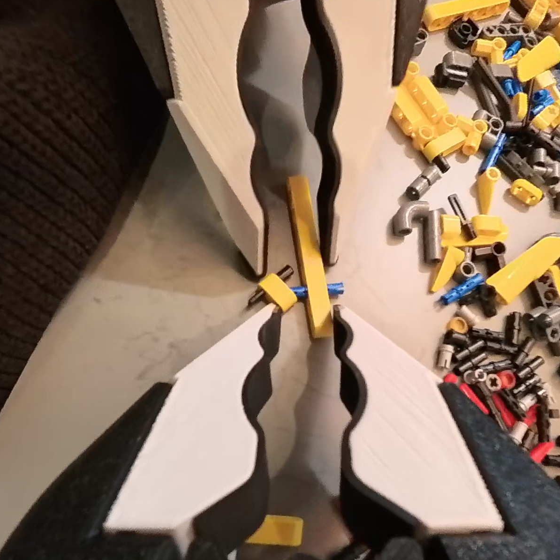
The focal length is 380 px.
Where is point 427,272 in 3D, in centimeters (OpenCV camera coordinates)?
(6.9, -0.2, 17.2)

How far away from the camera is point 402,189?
0.612ft

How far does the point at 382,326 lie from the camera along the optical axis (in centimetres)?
16.0

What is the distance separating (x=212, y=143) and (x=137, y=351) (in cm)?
7.8

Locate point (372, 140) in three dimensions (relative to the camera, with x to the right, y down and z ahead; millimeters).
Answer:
(33, -46, 140)

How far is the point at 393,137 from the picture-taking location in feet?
0.65

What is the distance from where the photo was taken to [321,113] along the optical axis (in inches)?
5.63

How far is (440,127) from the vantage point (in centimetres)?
19.7

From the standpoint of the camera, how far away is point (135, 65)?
164mm

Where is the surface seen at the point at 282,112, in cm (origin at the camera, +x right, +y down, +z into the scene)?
(0.3, -7.5, 19.4)

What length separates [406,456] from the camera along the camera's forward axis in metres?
0.07

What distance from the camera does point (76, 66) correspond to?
0.469ft

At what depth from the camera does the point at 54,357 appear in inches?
5.57
